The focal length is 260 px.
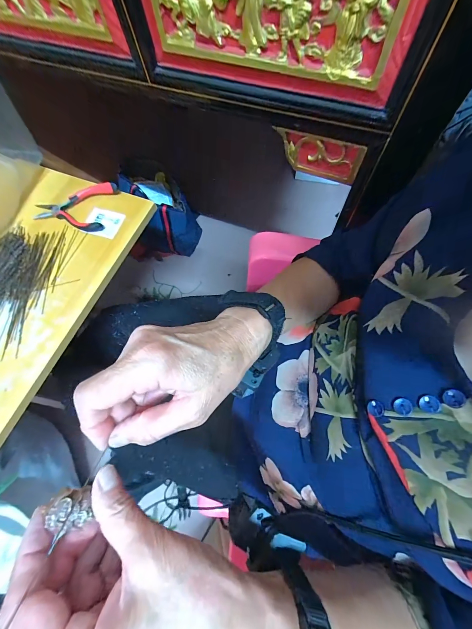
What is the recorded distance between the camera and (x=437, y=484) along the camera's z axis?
16.2 centimetres

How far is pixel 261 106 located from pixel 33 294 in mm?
392

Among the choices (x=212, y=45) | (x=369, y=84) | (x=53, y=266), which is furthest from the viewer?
(x=53, y=266)

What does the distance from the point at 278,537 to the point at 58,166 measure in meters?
1.151

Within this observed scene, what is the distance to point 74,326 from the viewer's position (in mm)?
382

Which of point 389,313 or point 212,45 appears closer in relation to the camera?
point 389,313

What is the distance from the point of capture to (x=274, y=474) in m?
0.298

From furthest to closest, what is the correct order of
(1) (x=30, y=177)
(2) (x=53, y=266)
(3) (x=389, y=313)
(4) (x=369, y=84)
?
(1) (x=30, y=177), (2) (x=53, y=266), (4) (x=369, y=84), (3) (x=389, y=313)

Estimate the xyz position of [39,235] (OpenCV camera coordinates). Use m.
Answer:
(-0.313, -0.126, 0.428)

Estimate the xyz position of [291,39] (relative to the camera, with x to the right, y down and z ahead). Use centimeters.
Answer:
(5.0, -24.5, 23.3)

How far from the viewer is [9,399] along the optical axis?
33.8cm

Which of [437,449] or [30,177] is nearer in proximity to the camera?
[437,449]

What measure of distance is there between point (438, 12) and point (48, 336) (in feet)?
1.655

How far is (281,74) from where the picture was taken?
0.855 ft

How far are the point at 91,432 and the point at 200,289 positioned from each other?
802mm

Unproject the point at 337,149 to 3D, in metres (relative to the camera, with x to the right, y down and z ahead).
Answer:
(0.123, -0.198, 0.313)

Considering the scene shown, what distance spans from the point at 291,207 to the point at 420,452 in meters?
0.945

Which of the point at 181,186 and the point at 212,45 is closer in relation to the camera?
the point at 212,45

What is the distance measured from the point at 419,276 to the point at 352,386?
108 millimetres

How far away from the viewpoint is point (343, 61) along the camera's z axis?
0.231 meters

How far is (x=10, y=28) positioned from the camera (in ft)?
1.093

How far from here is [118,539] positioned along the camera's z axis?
14.6 cm

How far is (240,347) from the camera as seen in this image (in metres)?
0.200
